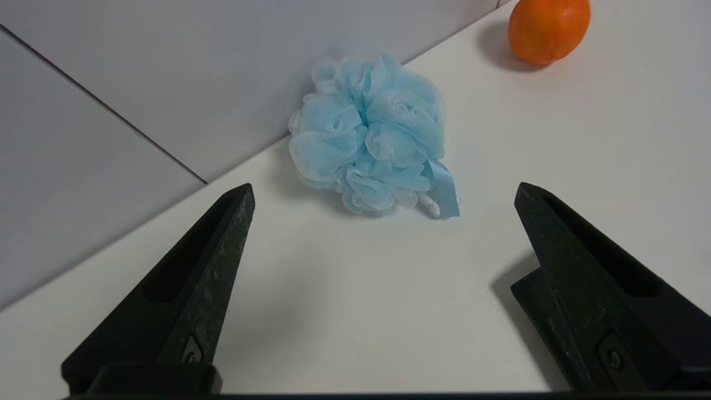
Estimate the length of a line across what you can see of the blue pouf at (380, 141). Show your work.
Real size ≈ 12.8 cm
Endpoints: (292, 158), (443, 129)
Size in pixels = sqrt((443 - 292)^2 + (158 - 129)^2) = 154 px
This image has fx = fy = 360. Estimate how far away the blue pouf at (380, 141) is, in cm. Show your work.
Depth = focal length * real size / size in pixels = 360 * 12.8 / 154 = 29.9 cm
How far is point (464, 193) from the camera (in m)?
0.364
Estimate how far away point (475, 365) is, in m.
0.311
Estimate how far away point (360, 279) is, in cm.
34.9
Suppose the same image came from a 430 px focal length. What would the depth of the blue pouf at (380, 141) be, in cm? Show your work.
Depth = focal length * real size / size in pixels = 430 * 12.8 / 154 = 35.7 cm
